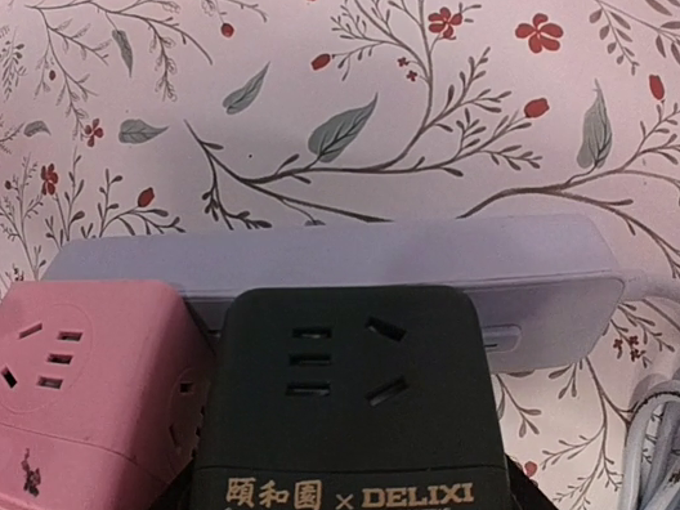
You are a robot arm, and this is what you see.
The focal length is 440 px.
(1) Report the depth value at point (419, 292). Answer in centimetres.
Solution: 9.3 centimetres.
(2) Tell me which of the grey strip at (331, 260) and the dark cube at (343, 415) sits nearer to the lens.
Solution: The dark cube.
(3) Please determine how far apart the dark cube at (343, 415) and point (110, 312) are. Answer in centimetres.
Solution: 5.9 centimetres.
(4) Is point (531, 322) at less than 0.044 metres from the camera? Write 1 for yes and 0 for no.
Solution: 0
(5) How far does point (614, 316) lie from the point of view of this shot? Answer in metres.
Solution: 0.134 metres.
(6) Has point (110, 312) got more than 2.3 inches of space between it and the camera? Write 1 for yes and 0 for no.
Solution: 1
